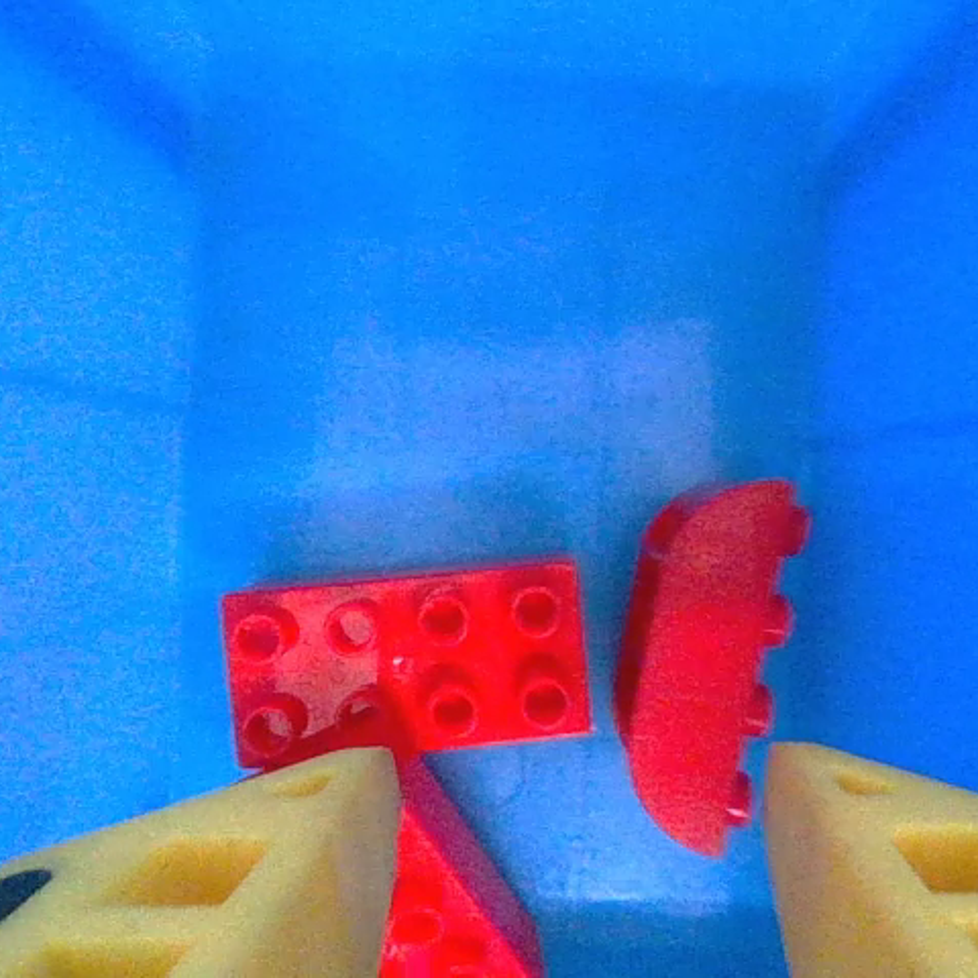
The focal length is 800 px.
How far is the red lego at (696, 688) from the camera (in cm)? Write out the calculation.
Physical size ≈ 5.9 cm
Opposite edges: (669, 835), (733, 488)
Size in the image = √((733 - 669)² + (835 - 488)²) = 353 px
Distance from the camera = focal length × physical size / size in the image = 800 × 5.9 / 353 = 13.4 cm
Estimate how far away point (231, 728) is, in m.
0.16
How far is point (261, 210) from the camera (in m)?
0.16
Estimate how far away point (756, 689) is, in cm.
13.6
